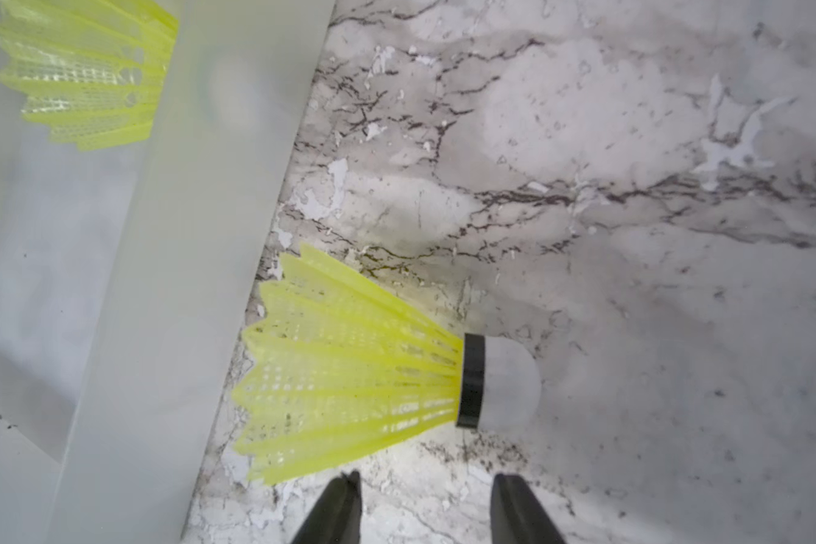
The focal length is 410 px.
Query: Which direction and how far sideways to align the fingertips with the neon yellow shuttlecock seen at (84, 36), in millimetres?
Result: 109 mm left to line up with the neon yellow shuttlecock seen at (84, 36).
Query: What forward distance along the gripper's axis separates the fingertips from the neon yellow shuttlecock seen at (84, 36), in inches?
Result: 3.4 in forward.
